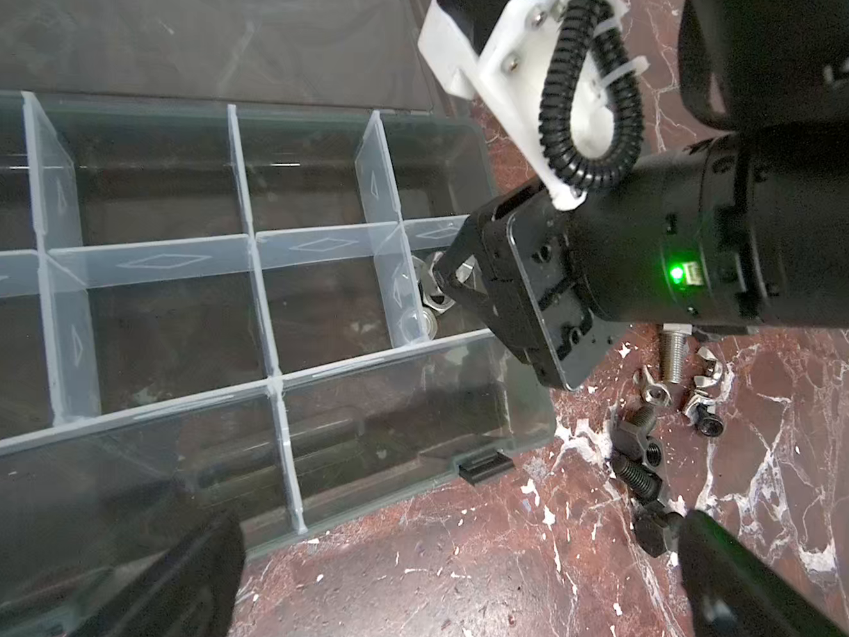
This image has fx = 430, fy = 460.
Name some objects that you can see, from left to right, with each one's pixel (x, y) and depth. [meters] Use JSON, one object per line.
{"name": "black bolt", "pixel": [645, 486], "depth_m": 0.320}
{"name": "metal nut", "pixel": [654, 392], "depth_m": 0.361}
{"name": "black bolt", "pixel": [656, 534], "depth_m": 0.311}
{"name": "black bolt", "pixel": [708, 424], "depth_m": 0.378}

